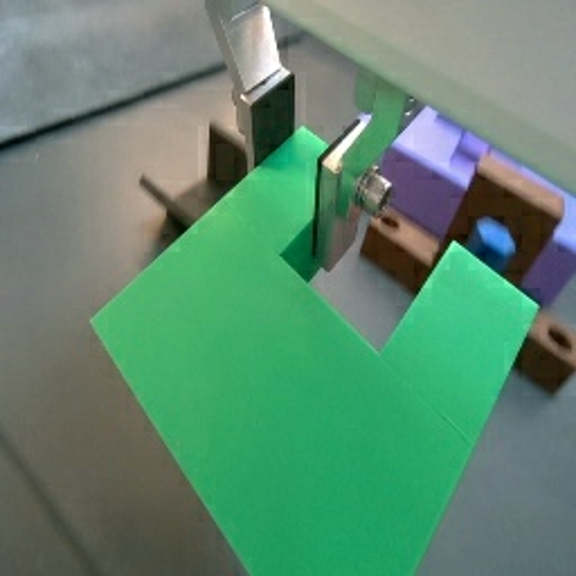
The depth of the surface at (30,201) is 29.6 centimetres.
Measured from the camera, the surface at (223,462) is 9.7 centimetres away.
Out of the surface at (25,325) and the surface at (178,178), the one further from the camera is the surface at (178,178).
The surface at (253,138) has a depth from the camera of 13.8 centimetres.
